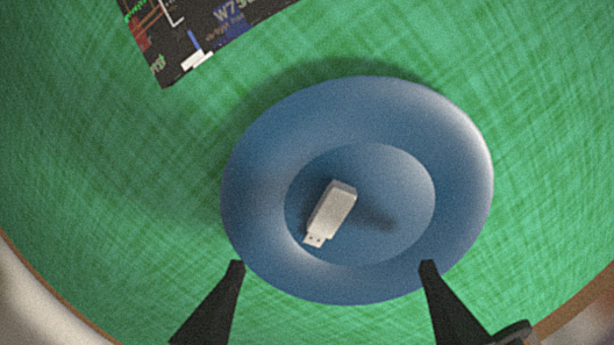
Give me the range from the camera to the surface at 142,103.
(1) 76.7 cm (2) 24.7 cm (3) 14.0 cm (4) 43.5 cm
(3)
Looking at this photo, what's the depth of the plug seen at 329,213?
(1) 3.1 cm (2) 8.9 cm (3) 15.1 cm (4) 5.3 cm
(3)
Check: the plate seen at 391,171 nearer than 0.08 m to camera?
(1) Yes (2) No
(2)
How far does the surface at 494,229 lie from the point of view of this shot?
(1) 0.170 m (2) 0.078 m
(1)
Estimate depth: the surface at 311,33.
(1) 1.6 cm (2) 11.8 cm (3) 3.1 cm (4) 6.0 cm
(2)
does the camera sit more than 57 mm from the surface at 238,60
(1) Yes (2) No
(1)
